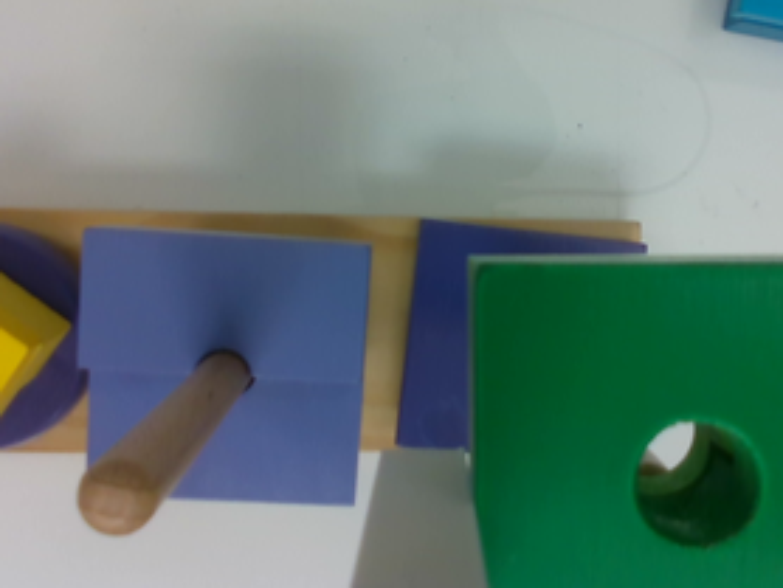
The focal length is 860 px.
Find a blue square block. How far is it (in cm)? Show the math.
Pixel: (170, 299)
Opposite edges: (80, 359), (362, 373)
Size in the image = sqrt((362 - 80)^2 + (373 - 359)^2) = 282 px
True size ≈ 7.6 cm
Depth = focal length * true size / size in the image = 860 * 7.6 / 282 = 23.2 cm
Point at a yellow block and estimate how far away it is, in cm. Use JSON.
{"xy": [32, 327], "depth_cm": 26.9}
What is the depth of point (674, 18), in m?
0.34
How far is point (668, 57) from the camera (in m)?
0.34
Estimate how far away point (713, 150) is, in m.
0.34
